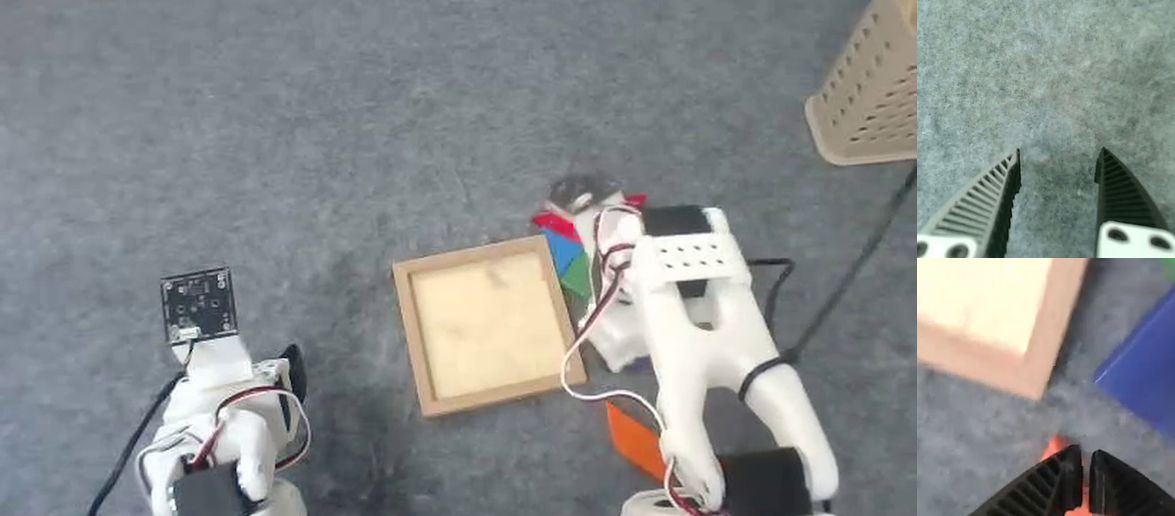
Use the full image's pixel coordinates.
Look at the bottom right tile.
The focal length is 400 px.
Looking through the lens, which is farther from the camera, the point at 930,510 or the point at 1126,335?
the point at 930,510

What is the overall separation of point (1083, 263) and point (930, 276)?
4.8 cm

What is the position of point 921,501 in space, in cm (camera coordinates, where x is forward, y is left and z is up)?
(19.2, 5.5, -5.1)

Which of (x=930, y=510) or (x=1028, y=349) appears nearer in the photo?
(x=1028, y=349)

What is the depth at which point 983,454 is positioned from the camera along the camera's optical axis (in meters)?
0.171

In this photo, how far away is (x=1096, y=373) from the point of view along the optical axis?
14.0 cm

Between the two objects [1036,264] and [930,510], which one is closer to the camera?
[1036,264]

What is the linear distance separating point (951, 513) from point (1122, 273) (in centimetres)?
13.4

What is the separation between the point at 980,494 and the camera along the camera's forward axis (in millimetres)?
184

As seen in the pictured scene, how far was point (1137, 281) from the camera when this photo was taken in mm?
123

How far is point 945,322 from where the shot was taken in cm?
13.8

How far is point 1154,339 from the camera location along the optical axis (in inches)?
4.93

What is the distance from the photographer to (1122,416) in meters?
0.149

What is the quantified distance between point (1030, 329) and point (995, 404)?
38 mm

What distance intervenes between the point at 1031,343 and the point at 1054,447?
0.047 m

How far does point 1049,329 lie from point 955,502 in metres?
0.102

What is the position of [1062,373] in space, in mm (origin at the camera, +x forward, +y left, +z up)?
(144, -6, 5)

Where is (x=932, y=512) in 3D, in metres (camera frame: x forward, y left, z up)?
(0.195, 0.051, -0.058)

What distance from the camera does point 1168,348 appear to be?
0.414ft

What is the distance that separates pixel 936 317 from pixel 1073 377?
0.049 m

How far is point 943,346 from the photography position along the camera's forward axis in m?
0.141
